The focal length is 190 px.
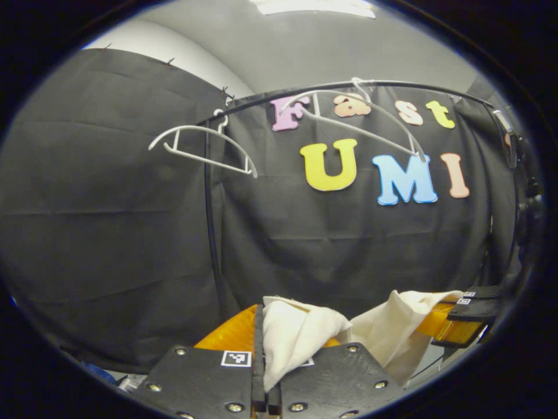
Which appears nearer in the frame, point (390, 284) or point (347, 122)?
point (390, 284)

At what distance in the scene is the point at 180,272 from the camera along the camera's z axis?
0.761 meters

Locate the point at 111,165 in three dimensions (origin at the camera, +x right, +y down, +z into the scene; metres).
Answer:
(-0.672, -0.210, 0.502)

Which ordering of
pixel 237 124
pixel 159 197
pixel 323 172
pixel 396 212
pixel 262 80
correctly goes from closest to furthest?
pixel 159 197 < pixel 396 212 < pixel 323 172 < pixel 237 124 < pixel 262 80

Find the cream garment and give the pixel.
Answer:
[300,337]

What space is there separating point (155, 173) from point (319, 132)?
3.153ft

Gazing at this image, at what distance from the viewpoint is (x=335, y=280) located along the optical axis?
0.863 metres

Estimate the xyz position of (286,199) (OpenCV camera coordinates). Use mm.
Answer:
(43, -62, 994)

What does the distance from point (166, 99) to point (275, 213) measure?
1.032 metres

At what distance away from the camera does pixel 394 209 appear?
0.838 metres

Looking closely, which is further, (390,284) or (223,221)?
(223,221)

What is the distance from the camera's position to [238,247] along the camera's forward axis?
1.005 meters

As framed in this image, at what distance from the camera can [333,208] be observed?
36.71 inches

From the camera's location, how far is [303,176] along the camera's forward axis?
39.71 inches

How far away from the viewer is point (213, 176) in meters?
1.029

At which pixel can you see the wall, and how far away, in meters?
(125, 233), 0.555 meters

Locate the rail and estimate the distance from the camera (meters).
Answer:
[274, 96], 0.412 meters

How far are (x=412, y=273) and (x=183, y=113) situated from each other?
1.680m

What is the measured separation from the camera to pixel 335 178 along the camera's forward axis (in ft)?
3.141

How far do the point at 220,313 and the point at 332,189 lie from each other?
102.9 cm
